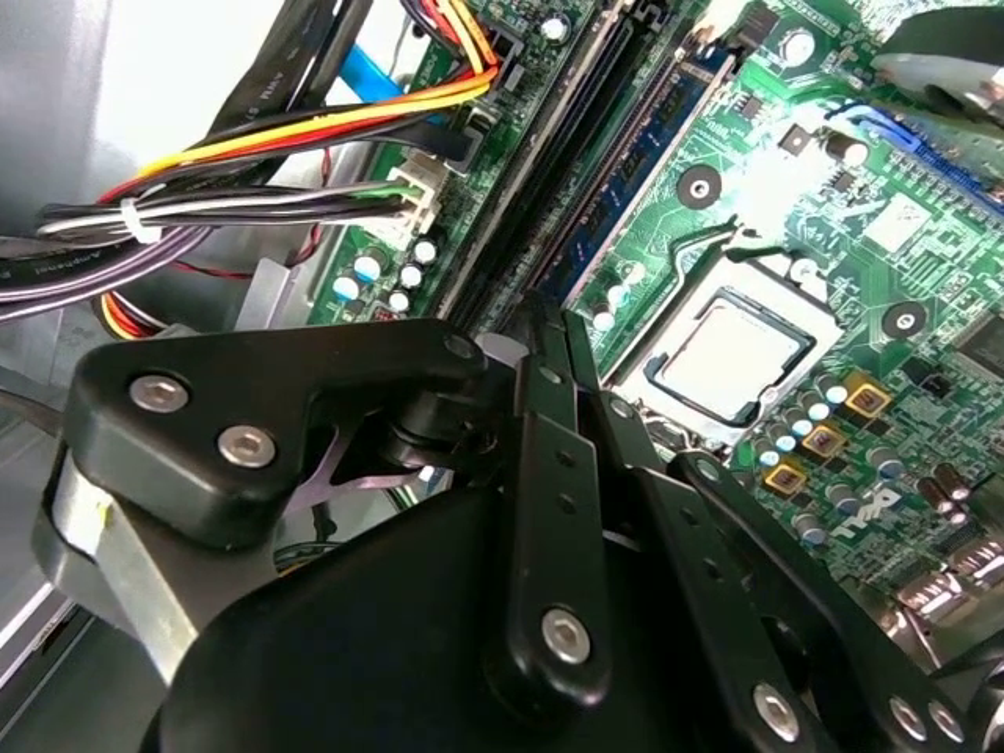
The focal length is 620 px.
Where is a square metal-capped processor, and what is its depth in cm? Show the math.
Pixel: (741, 333)
Endpoints: (670, 420), (785, 279)
Apparent span = √((785 − 670)² + (420 − 279)²) = 182 px
Actual span ≈ 5.5 cm
Distance from the camera = focal length × actual span / apparent span = 620 × 5.5 / 182 = 18.7 cm
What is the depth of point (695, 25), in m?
0.135
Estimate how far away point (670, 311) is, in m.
0.184
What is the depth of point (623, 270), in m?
0.183
